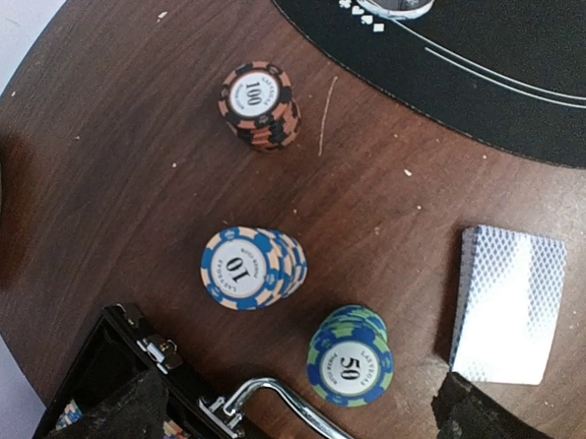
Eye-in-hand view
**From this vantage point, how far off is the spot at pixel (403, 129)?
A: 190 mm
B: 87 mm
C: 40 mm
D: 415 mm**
A: 190 mm

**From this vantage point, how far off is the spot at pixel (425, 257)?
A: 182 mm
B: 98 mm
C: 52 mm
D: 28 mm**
A: 182 mm

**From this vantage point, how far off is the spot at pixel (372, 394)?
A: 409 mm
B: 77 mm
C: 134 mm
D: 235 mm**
C: 134 mm

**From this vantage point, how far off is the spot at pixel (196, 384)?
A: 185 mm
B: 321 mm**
A: 185 mm

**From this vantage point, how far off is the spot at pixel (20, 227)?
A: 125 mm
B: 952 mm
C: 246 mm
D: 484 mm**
C: 246 mm

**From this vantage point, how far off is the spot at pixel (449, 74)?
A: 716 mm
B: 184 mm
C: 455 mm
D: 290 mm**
B: 184 mm

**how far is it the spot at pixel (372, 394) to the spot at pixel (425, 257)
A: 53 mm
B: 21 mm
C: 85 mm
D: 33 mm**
C: 85 mm

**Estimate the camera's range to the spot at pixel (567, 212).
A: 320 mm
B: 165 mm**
B: 165 mm

